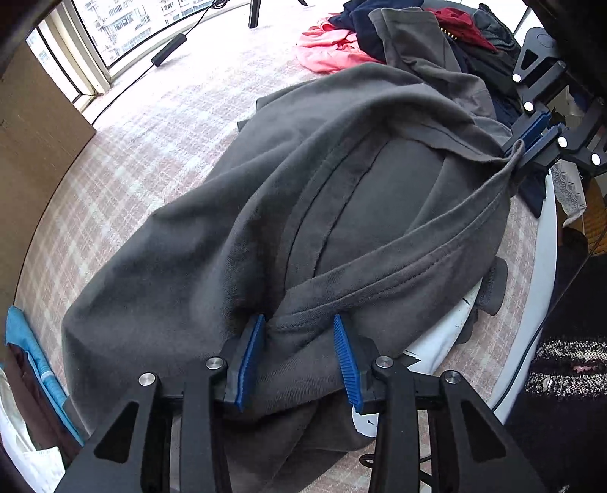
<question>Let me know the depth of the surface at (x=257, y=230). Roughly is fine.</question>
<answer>11 centimetres</answer>
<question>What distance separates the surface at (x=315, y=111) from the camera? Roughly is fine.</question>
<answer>14 centimetres</answer>
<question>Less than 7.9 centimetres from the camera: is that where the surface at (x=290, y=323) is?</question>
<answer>Nope</answer>
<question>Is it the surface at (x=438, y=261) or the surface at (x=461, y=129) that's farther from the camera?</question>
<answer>The surface at (x=461, y=129)</answer>
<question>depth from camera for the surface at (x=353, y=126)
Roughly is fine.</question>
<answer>12 centimetres</answer>
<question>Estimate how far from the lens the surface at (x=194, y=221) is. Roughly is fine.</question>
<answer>12 centimetres</answer>
